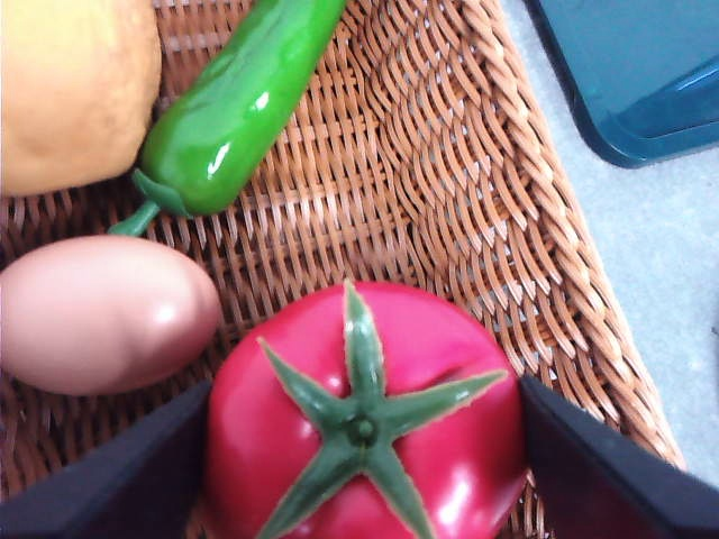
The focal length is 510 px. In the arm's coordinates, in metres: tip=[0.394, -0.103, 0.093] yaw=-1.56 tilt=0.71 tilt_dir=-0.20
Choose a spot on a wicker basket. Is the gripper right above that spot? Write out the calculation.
Wicker basket: at (412, 171)
Spot straight below the gripper: (372, 392)
Offset right in the picture: about 0.024 m
Offset up in the picture: about 0.088 m
Picture right, in the arm's axes = (cos(yaw), sin(yaw)) = (cos(-1.56), sin(-1.56)) = (0.011, -1.000)
Picture up, in the arm's axes = (-sin(yaw), cos(yaw)) = (1.000, 0.011)
Move = offset right * picture right + offset up * picture up = 0.024 * (0.011, -1.000) + 0.088 * (1.000, 0.011) = (0.088, -0.023) m
Goal = tip + move = (0.394, -0.103) + (0.088, -0.023) = (0.482, -0.126) m
Length of the move = sqrt(0.088^2 + (-0.023)^2) = 0.091 m
Lined up (within 0.02 m)? 0.091 >= 0.02, so no
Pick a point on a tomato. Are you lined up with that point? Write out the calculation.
Tomato: at (463, 459)
Spot straight below the gripper: (372, 392)
Offset right in the picture: about 0.015 m
Offset up in the picture: about -0.014 m
Picture right, in the arm's axes = (cos(yaw), sin(yaw)) = (cos(-1.56), sin(-1.56)) = (0.011, -1.000)
Picture up, in the arm's axes = (-sin(yaw), cos(yaw)) = (1.000, 0.011)
Move = offset right * picture right + offset up * picture up = 0.015 * (0.011, -1.000) + (-0.014) * (1.000, 0.011) = (-0.014, -0.015) m
Goal = tip + move = (0.394, -0.103) + (-0.014, -0.015) = (0.380, -0.118) m
Length of the move = sqrt((-0.014)^2 + (-0.015)^2) = 0.021 m
Lined up (within 0.02 m)? 0.021 >= 0.02, so no
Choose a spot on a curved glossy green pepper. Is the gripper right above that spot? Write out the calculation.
Curved glossy green pepper: at (206, 146)
Spot straight below the gripper: (372, 392)
Offset right in the picture: about -0.047 m
Offset up in the picture: about 0.076 m
Picture right, in the arm's axes = (cos(yaw), sin(yaw)) = (cos(-1.56), sin(-1.56)) = (0.011, -1.000)
Picture up, in the arm's axes = (-sin(yaw), cos(yaw)) = (1.000, 0.011)
Move = offset right * picture right + offset up * picture up = -0.047 * (0.011, -1.000) + 0.076 * (1.000, 0.011) = (0.075, 0.048) m
Goal = tip + move = (0.394, -0.103) + (0.075, 0.048) = (0.469, -0.055) m
Length of the move = sqrt(0.075^2 + 0.048^2) = 0.089 m
Lined up (within 0.02 m)? 0.089 >= 0.02, so no
